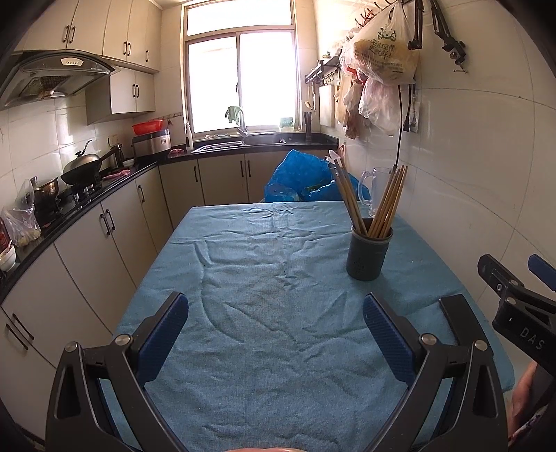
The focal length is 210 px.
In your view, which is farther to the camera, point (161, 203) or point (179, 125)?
point (179, 125)

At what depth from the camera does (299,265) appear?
0.44m

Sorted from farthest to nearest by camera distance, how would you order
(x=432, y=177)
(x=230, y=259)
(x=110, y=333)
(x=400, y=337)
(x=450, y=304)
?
(x=110, y=333) > (x=432, y=177) > (x=230, y=259) > (x=450, y=304) > (x=400, y=337)

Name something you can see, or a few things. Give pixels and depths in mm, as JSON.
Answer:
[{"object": "blue tablecloth", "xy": [264, 313], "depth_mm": 331}, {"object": "dark grey utensil holder", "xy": [368, 254], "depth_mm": 354}]

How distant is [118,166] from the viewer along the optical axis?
1396mm

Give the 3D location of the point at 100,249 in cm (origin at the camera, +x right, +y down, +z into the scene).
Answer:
(-91.0, 8.8, 82.7)

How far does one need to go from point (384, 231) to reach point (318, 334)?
224 mm

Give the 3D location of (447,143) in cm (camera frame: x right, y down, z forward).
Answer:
(51.6, -26.9, 44.5)

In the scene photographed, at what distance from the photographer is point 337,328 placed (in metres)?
0.30

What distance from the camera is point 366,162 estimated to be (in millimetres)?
1057

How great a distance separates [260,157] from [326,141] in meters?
0.58

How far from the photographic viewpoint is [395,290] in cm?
35.4

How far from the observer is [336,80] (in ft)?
3.99

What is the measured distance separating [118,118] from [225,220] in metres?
1.77

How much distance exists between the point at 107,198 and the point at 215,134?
55.23 inches

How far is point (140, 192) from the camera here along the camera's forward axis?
1.25 metres

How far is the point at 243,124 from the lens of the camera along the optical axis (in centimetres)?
175.1

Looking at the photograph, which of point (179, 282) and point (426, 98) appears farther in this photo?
point (426, 98)
